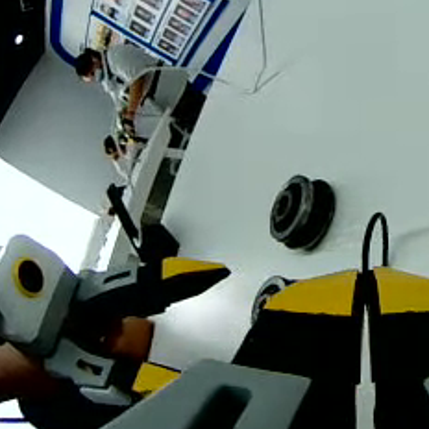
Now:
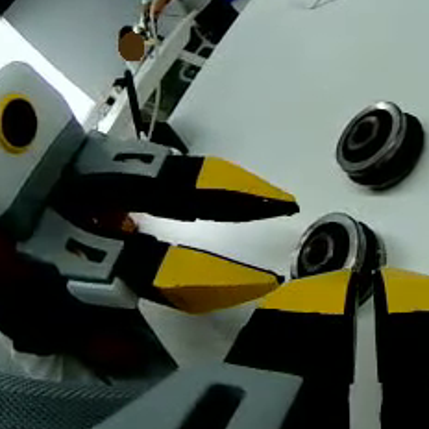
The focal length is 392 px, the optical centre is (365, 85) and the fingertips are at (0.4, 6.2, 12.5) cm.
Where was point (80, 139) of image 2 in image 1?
[75, 281]
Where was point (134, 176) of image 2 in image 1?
[121, 287]
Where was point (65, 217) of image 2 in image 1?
[75, 342]
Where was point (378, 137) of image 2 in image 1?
[292, 207]
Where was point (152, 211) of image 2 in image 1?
[137, 314]
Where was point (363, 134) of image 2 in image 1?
[283, 206]
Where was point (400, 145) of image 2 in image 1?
[311, 209]
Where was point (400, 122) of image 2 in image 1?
[307, 191]
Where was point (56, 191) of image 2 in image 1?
[66, 323]
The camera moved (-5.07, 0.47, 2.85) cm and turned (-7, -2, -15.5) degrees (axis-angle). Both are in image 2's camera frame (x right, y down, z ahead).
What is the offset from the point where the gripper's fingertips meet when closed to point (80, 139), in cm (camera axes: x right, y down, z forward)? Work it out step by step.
Match in image 1: (75, 281)
Lens distortion: too large to triangulate
Depth ≈ 16.9 cm
Right of the camera ≈ -15.4 cm
Down from the camera ≈ 2.9 cm
Offset = (right, down, depth) - fingertips = (-15.4, 2.9, 16.9) - (0.4, 6.2, 12.5) = (-15.8, -3.3, 4.4) cm
Between the fingers? no
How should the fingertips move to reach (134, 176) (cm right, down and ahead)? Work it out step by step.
Match in image 1: (121, 287)
Lens distortion: too large to triangulate
Depth ≈ 16.1 cm
Right of the camera ≈ -11.1 cm
Down from the camera ≈ 4.4 cm
Offset = (right, down, depth) - fingertips = (-11.1, 4.4, 16.1) - (0.4, 6.2, 12.5) = (-11.5, -1.8, 3.6) cm
Between the fingers? no
